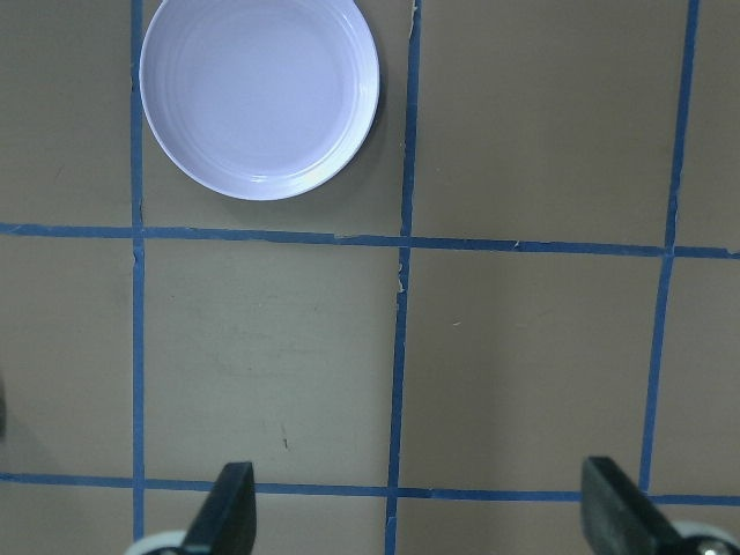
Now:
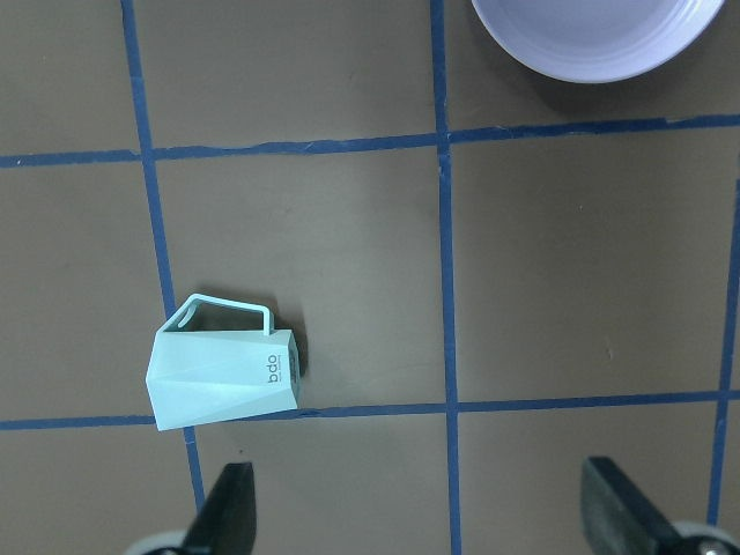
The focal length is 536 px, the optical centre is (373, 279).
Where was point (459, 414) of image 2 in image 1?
[145, 490]
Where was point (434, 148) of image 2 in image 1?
[129, 241]
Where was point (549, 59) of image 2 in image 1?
[222, 176]
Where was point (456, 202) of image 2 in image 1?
[148, 290]
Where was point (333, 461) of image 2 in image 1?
[22, 528]
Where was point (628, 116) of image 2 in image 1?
[300, 230]
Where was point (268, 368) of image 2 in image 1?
out of view
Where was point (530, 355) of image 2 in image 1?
[213, 438]
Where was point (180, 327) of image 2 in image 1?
out of view
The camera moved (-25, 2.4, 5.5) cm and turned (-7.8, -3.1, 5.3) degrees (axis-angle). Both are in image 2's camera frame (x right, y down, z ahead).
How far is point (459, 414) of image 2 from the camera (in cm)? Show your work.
Match in image 1: (145, 490)
Lens distortion: small
Without the rotation = (145, 490) rotated by (7.8, 3.1, -5.3) degrees = (203, 424)
Shift in x = 203 − 459 = -256 px
Pixels from centre = 203 − 373 = -170 px
Depth = (focal length × move right − pixels from centre × move ahead) / shift = (536 × (-25) − (-170) × 5.5) / (-256) = (-13400 − (-935)) / (-256) = -12465 / (-256) = 48.7 cm
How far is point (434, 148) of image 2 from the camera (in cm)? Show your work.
Match in image 1: (129, 241)
Lens distortion: small
Without the rotation = (129, 241) rotated by (7.8, 3.1, -5.3) degrees = (154, 190)
Shift in x = 154 − 434 = -280 px
Pixels from centre = 154 − 373 = -219 px
Depth = (focal length × move right − pixels from centre × move ahead) / shift = (536 × (-25) − (-219) × 5.5) / (-280) = (-13400 − (-1204.5)) / (-280) = -12195.5 / (-280) = 43.6 cm
